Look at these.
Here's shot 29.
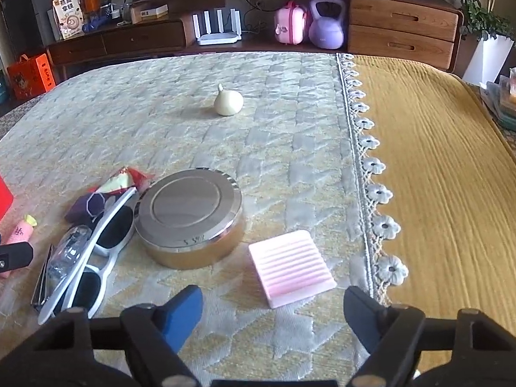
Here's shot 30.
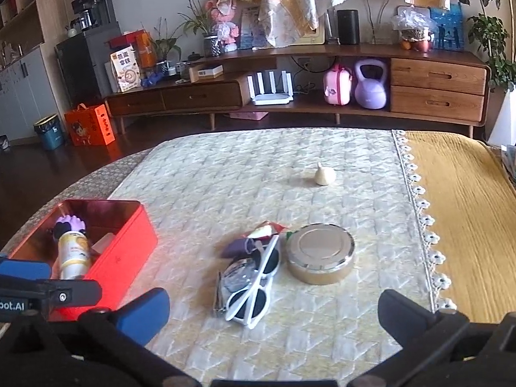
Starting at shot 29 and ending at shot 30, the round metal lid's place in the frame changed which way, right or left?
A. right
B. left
A. right

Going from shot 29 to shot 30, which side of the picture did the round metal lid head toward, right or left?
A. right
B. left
A. right

